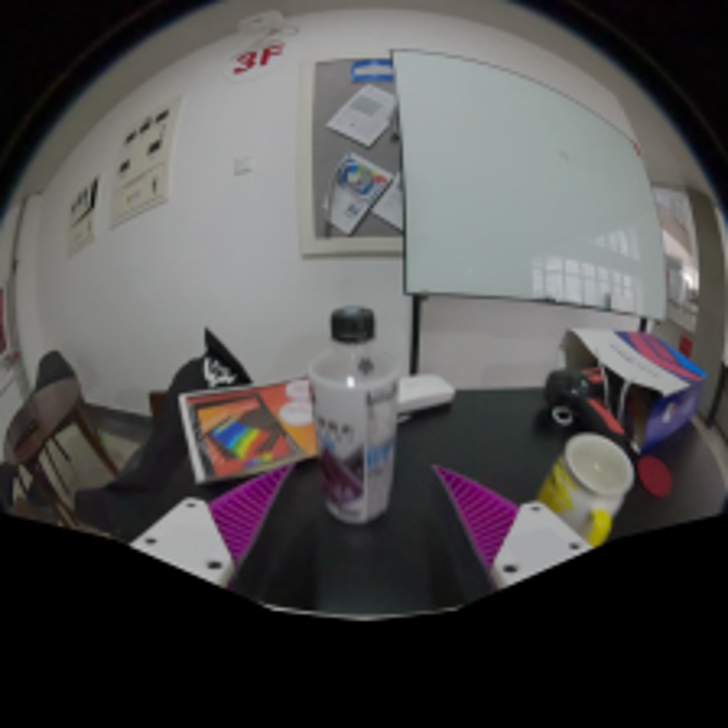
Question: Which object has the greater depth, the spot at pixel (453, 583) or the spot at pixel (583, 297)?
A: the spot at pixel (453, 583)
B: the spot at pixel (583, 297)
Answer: B

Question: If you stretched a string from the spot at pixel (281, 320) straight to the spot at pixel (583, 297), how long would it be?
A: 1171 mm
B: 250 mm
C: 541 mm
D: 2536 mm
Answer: A

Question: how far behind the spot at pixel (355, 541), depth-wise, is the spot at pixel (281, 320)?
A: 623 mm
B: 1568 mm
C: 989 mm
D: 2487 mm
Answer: C

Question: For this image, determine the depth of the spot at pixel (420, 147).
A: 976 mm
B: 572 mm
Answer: B

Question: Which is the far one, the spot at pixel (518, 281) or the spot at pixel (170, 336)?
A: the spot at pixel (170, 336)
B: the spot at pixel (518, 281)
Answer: A

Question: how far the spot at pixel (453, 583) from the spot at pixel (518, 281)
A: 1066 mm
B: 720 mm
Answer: B

